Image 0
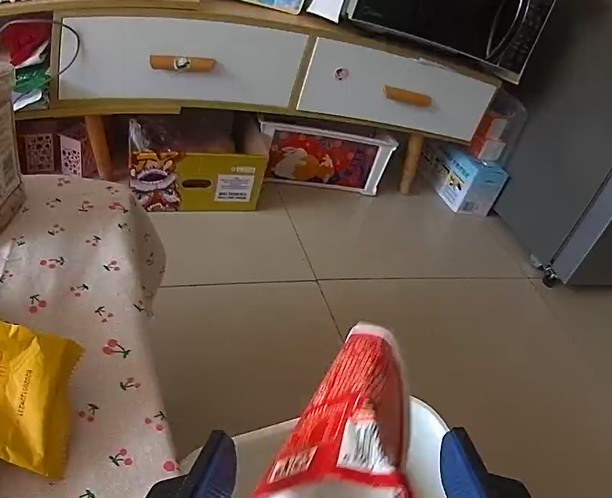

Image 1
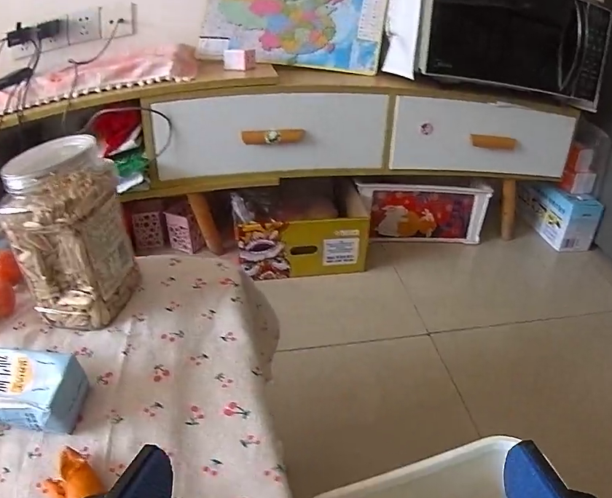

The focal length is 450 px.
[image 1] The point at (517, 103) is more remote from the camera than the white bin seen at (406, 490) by 586 millimeters.
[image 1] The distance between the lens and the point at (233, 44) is 947 millimeters.
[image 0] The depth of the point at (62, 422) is 194 millimeters.
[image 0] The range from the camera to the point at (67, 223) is 323 millimeters.
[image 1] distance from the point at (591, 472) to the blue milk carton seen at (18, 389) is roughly 748 millimeters
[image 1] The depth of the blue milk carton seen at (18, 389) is 264 millimeters.
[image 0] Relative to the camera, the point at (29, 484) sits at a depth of 170 millimeters.
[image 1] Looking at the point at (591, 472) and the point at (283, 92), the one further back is the point at (283, 92).
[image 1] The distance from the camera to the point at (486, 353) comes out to 761 millimeters.
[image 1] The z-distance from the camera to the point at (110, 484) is 230 millimeters.
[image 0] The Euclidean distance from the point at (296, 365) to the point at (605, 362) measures 760 millimeters.
